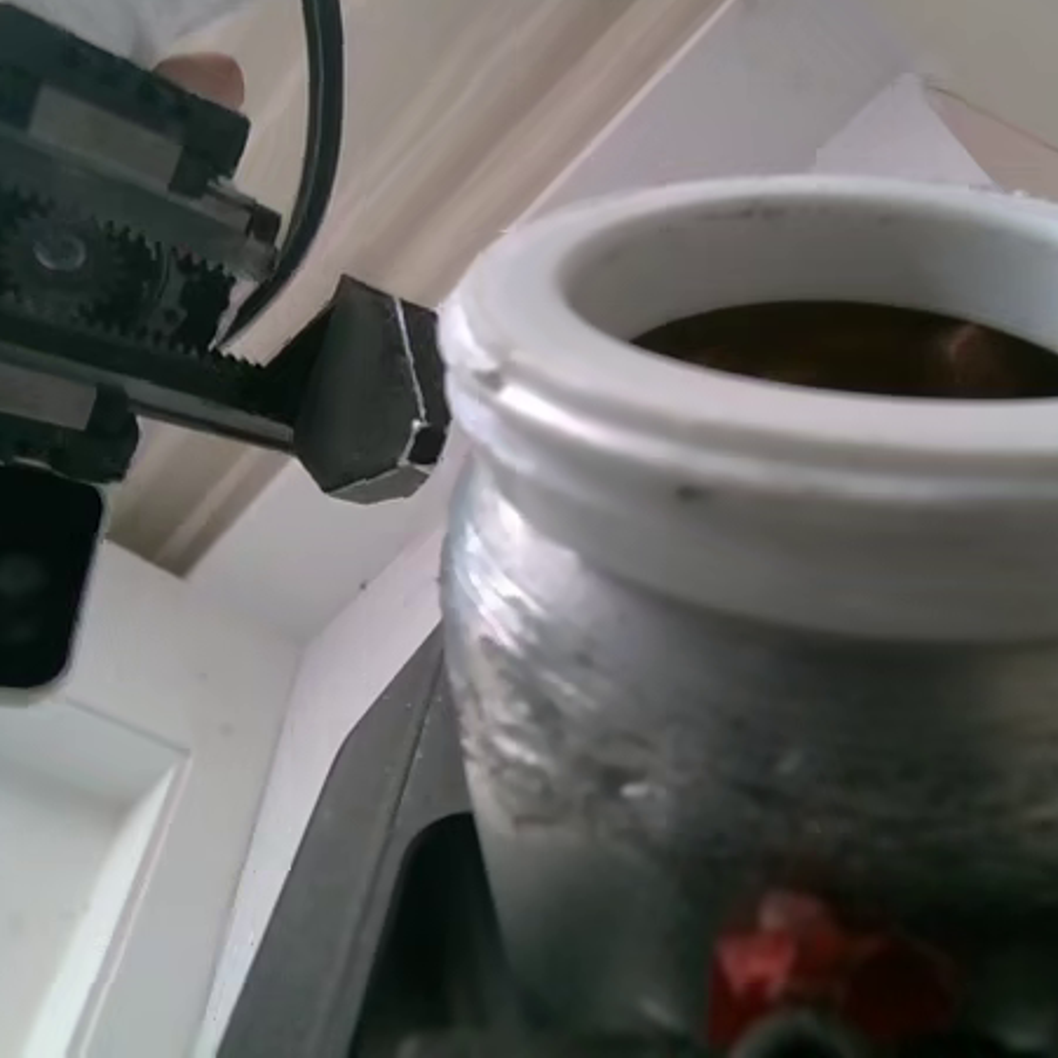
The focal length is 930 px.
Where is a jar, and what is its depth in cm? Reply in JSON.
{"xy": [944, 669], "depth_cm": 5.0}
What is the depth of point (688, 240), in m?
0.063
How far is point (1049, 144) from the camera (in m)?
0.549
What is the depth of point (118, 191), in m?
0.139
